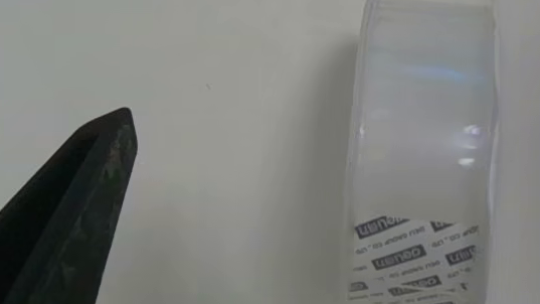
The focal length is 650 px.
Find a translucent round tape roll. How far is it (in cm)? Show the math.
Pixel: (421, 143)
Edges: (348, 162), (493, 173)
Size in the image = √((493 - 348)² + (173 - 162)²) = 145 px
True size ≈ 3.4 cm
Depth = focal length · true size / size in the image = 650 · 3.4 / 145 = 15.2 cm
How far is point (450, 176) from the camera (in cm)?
15.3
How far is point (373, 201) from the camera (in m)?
0.157
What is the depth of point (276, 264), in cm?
27.6
